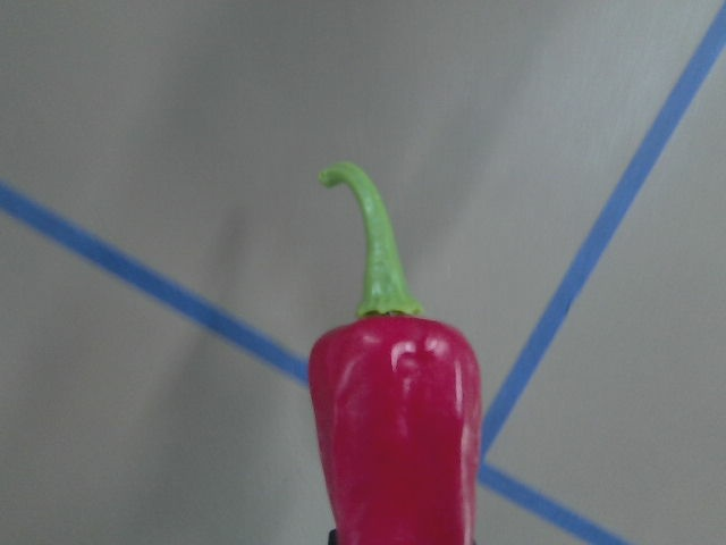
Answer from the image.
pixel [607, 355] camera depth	22.6 centimetres
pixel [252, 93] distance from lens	20.7 centimetres
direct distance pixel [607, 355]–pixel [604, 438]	3.7 centimetres
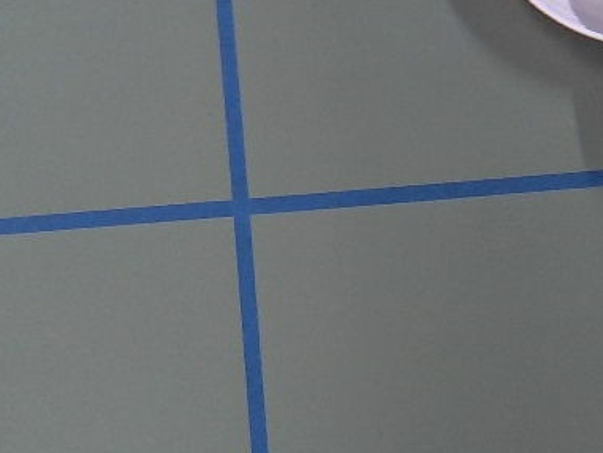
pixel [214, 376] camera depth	43.7 centimetres
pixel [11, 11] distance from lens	46.5 centimetres
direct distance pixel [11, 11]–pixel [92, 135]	9.4 centimetres
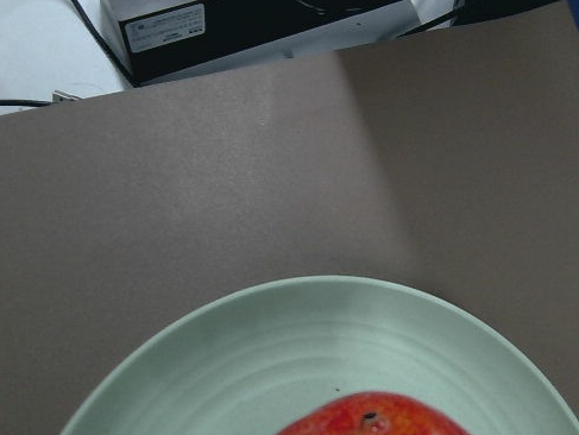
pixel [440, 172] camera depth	28.6 centimetres
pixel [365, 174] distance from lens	28.1 centimetres
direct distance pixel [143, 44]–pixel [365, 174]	19.3 centimetres
